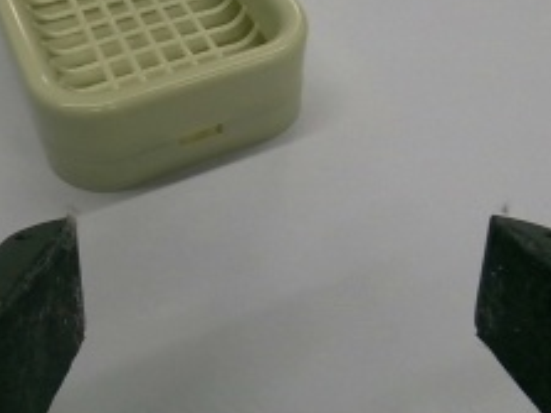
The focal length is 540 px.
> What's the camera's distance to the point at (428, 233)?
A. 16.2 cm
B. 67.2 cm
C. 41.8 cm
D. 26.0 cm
A.
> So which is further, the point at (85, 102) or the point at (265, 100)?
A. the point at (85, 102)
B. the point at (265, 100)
B.
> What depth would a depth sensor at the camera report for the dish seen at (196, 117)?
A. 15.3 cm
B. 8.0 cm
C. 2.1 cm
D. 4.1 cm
A.
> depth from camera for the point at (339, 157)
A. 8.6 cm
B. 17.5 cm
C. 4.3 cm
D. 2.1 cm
B.
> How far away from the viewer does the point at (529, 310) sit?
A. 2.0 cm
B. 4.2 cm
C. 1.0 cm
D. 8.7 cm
D.
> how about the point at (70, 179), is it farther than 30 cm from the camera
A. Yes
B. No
B.
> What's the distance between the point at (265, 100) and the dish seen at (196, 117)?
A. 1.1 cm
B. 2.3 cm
B.
